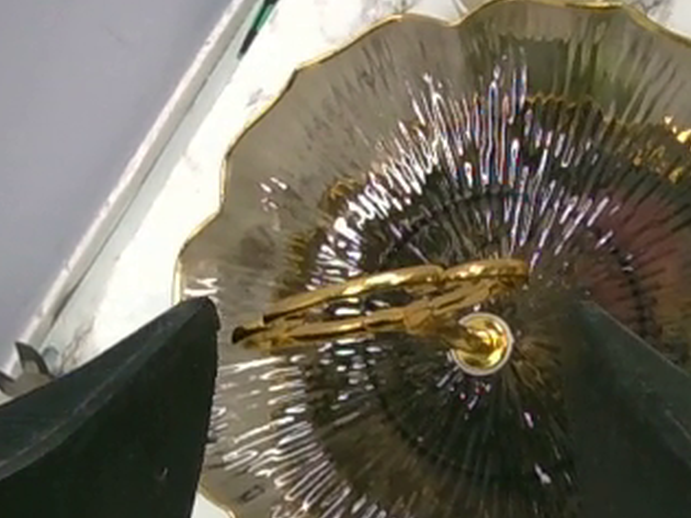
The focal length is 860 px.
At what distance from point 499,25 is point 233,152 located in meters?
0.081

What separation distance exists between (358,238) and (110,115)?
0.340 metres

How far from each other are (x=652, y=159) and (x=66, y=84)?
36.8 centimetres

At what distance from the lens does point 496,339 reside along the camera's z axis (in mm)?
224

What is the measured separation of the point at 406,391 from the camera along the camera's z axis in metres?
0.228

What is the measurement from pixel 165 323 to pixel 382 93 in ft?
0.345

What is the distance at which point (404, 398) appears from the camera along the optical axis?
0.749 ft

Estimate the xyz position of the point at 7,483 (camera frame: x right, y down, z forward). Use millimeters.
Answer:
(-30, 20, 81)

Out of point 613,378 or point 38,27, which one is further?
point 38,27

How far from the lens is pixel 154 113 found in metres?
0.550

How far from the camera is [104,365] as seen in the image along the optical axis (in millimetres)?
117

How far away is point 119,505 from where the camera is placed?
108 mm

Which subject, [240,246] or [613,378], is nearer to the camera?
[613,378]

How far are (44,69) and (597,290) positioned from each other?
351 millimetres

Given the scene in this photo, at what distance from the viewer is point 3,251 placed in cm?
50.6

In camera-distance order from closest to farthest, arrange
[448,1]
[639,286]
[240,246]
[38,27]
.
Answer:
[639,286] → [240,246] → [38,27] → [448,1]

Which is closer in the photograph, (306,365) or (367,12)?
(306,365)

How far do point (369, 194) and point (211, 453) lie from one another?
7.7cm

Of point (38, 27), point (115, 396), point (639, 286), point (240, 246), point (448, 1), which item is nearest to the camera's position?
point (115, 396)

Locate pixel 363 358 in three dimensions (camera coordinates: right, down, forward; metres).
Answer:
(0.005, 0.026, 0.230)

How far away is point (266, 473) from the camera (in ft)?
0.733

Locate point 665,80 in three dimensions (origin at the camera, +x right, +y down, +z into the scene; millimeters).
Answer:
(78, -43, 200)

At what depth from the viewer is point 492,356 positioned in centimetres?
22.5
